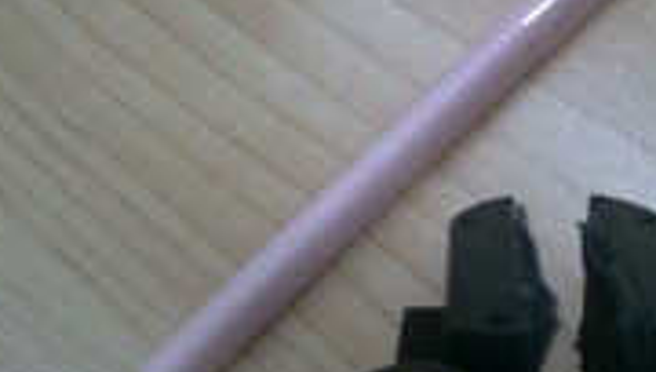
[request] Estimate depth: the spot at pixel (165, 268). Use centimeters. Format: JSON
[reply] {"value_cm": 15.3}
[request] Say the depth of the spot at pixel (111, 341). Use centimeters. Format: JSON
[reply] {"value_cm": 15.3}
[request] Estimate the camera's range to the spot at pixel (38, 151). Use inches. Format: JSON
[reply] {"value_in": 6.6}
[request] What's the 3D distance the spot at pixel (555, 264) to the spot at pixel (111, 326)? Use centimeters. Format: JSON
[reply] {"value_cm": 8.2}
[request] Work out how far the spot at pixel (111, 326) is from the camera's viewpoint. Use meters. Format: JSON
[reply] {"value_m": 0.154}
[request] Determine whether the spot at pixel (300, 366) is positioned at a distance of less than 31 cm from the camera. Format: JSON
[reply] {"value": true}
